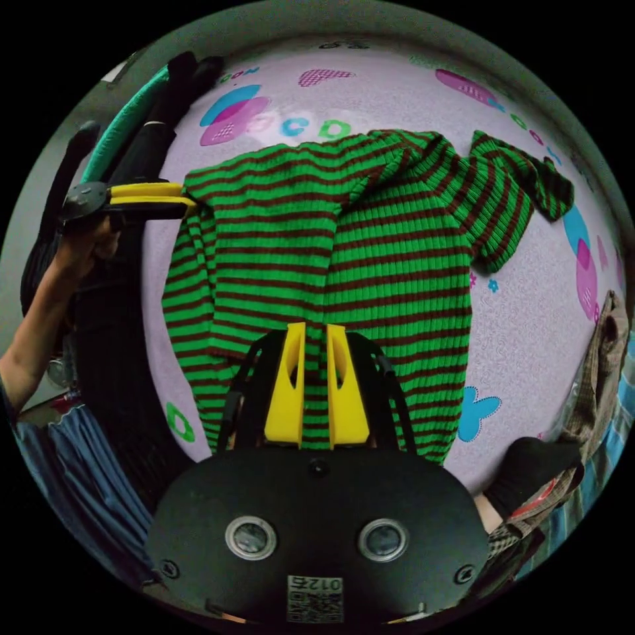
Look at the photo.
Camera-to-surface at [378, 473] range?
(1) 0.028 meters (2) 0.019 meters (3) 0.042 meters
(3) 0.042 meters
Tell me the distance from the viewpoint to the surface at [309, 459].
(1) 0.209 meters (2) 0.047 meters (3) 0.099 meters
(2) 0.047 meters
I'd like the distance from the camera to the surface at [319, 481].
(1) 0.084 meters (2) 0.171 meters (3) 0.020 meters (4) 0.041 meters
(4) 0.041 meters
Kindly provide the distance between the surface at [378, 473] and the surface at [371, 475].
0.002 meters
How far does the surface at [371, 475] lie from the point of view of this shot?
(1) 0.028 meters (2) 0.061 meters (3) 0.090 meters (4) 0.042 meters
(4) 0.042 meters
